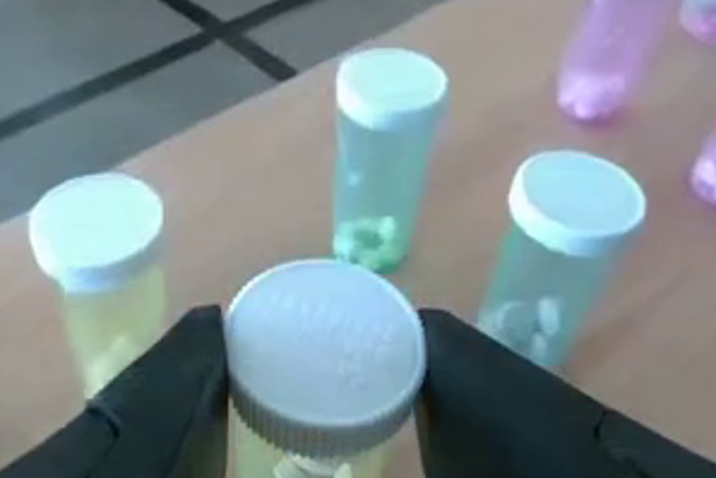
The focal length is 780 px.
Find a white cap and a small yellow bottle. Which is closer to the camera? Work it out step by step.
White cap: pixel (323, 325), depth ≈ 9.9 cm
Small yellow bottle: pixel (94, 219), depth ≈ 15.5 cm
Compare the depths: 9.9 < 15.5
Closer: white cap
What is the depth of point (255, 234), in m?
0.241
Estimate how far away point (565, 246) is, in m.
0.158
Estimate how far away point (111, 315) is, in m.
0.162
